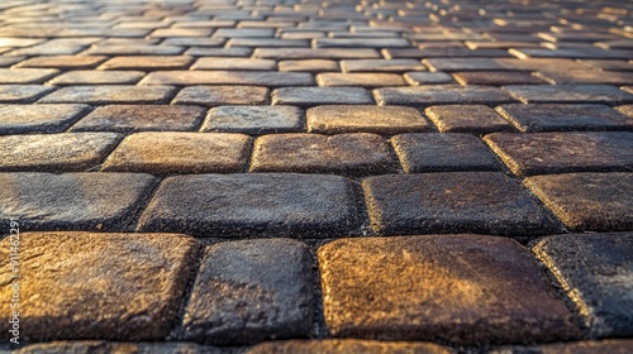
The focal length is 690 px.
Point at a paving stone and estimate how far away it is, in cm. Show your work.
Location: (439, 291)
Edge pixels: (323, 278), (564, 304)
Size in the image = √((564 − 323)² + (304 − 278)²) = 242 px
True size ≈ 19.2 cm
Depth = focal length × true size / size in the image = 690 × 19.2 / 242 = 54.7 cm
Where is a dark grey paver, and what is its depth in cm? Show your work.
Location: (251, 292)
Edge pixels: (184, 319), (310, 271)
Size in the image = √((310 − 184)² + (319 − 271)²) = 135 px
True size ≈ 10.7 cm
Depth = focal length × true size / size in the image = 690 × 10.7 / 135 = 54.7 cm
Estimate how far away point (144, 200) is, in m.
0.684
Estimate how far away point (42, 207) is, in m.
0.662
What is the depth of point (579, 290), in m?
0.548
